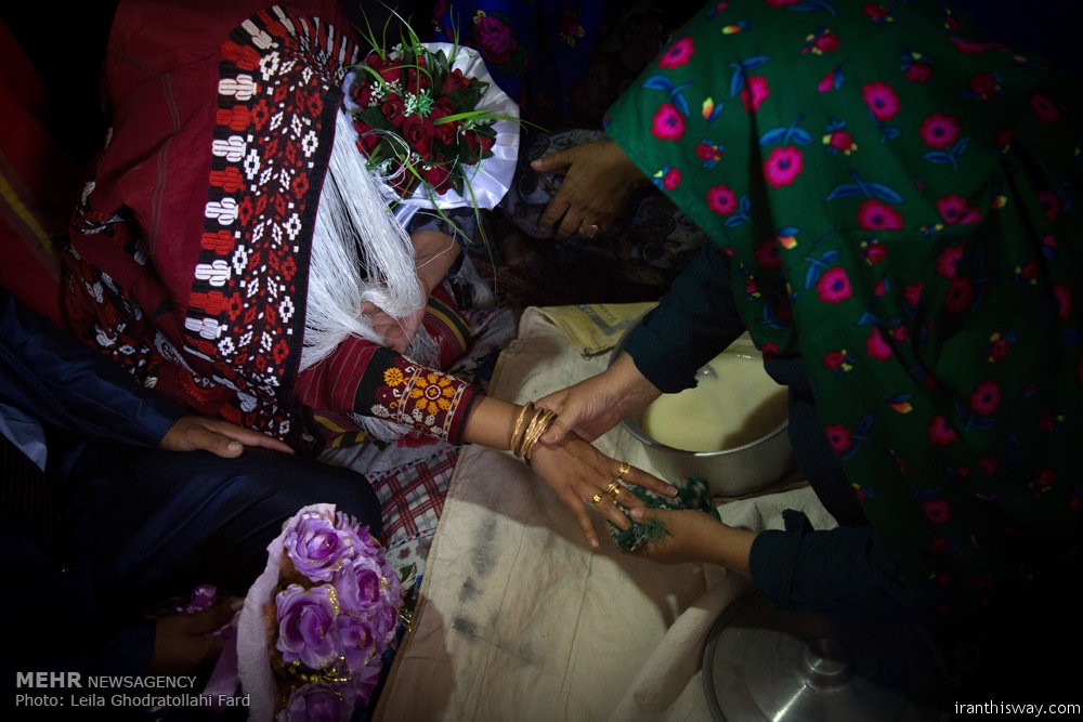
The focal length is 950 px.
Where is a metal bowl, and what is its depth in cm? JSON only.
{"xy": [727, 461], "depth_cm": 101.4}
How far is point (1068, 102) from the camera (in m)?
0.648
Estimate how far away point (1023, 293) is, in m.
0.657
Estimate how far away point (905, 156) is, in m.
0.635
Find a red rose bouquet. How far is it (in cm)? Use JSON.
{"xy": [433, 123], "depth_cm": 107.3}
